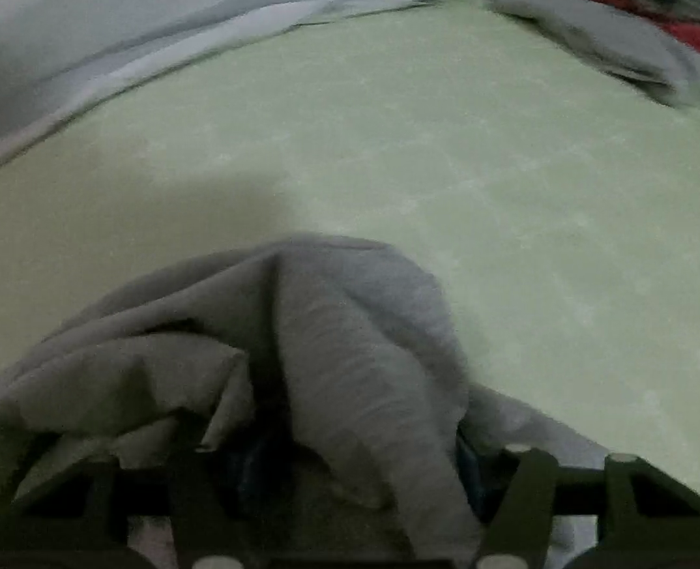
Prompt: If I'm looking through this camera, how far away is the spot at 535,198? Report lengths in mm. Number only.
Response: 227

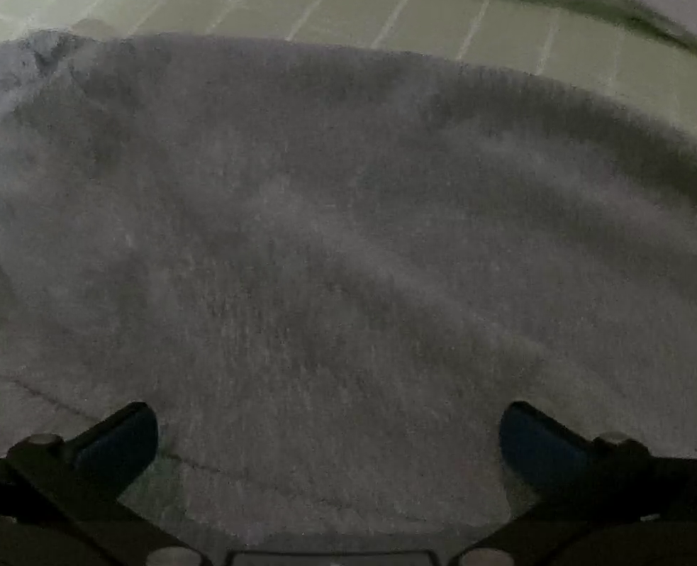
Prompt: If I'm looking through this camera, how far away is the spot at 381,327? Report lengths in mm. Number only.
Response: 165

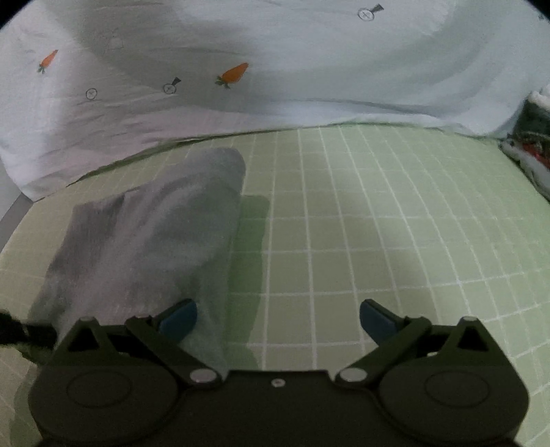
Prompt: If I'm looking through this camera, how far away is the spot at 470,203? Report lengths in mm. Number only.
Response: 273

